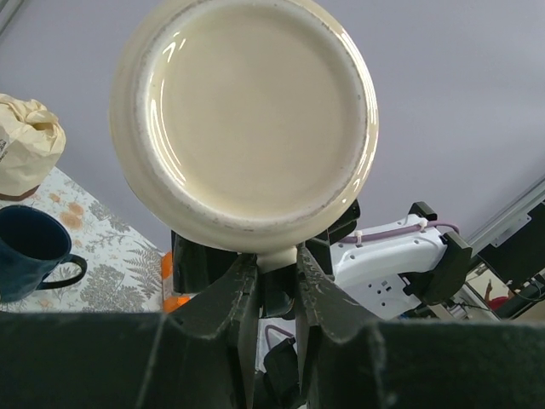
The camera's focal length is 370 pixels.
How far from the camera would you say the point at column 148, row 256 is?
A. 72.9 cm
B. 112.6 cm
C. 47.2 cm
A. 72.9 cm
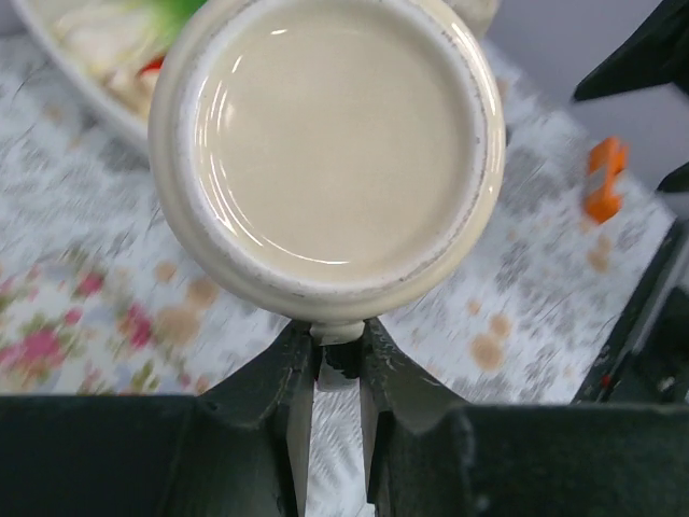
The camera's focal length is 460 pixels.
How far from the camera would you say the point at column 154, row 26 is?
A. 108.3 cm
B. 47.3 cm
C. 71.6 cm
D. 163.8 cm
B. 47.3 cm
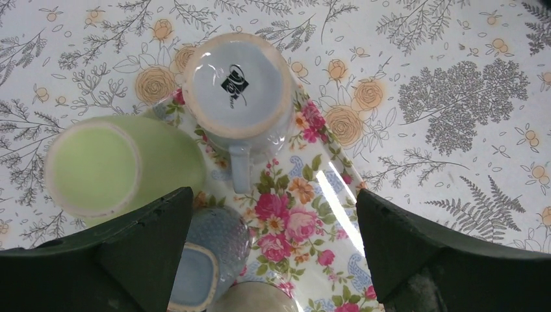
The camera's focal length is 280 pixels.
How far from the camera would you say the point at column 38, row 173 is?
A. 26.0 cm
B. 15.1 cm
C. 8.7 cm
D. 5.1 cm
A. 26.0 cm
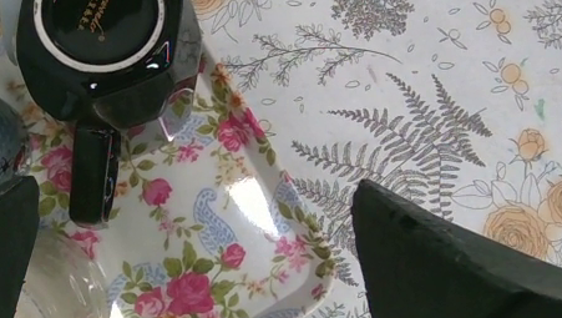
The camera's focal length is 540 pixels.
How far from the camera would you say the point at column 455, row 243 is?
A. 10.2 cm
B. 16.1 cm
A. 10.2 cm
